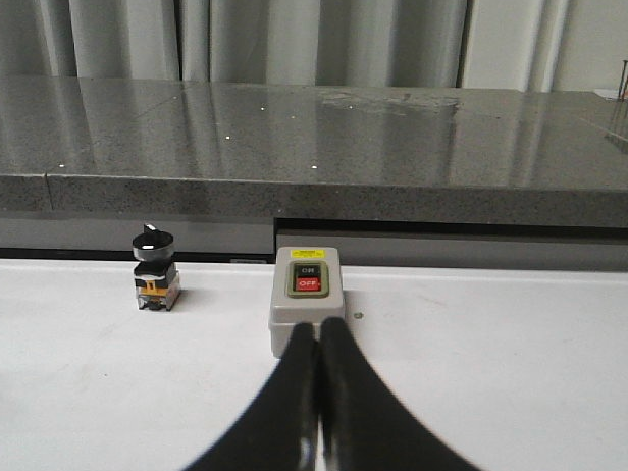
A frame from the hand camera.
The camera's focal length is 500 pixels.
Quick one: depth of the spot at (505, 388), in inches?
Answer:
14 inches
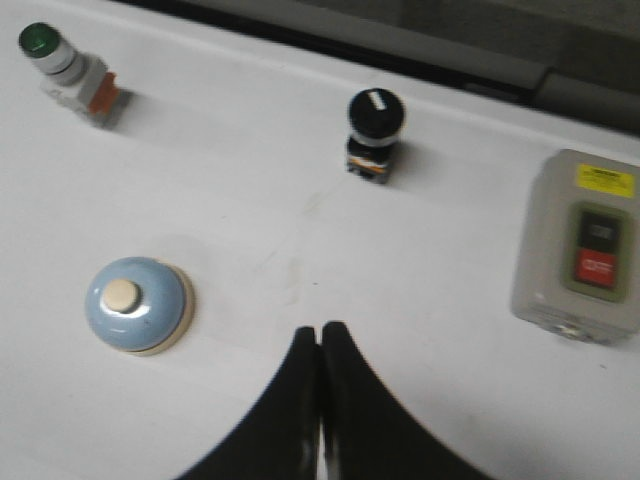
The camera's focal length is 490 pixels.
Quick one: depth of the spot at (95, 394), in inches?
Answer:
12 inches
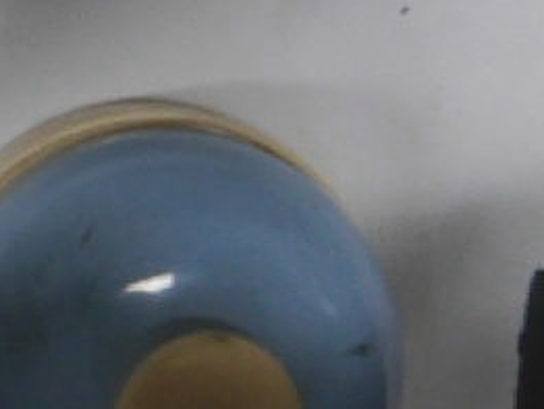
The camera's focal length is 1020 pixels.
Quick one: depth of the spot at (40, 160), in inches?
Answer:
5 inches
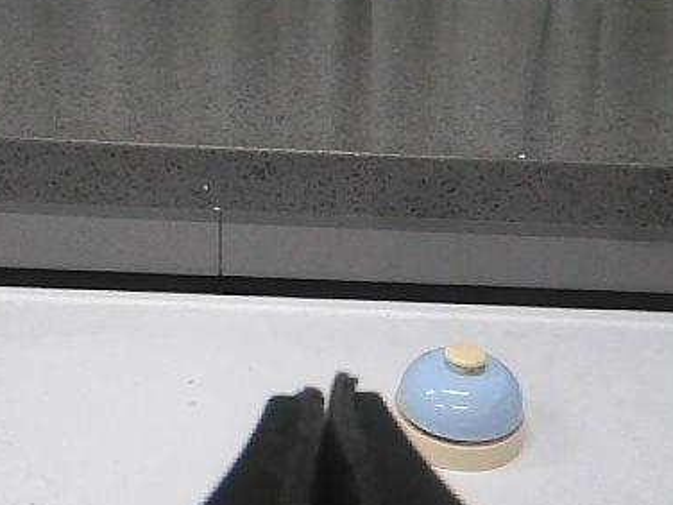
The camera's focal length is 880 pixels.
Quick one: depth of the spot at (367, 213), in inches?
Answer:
20 inches
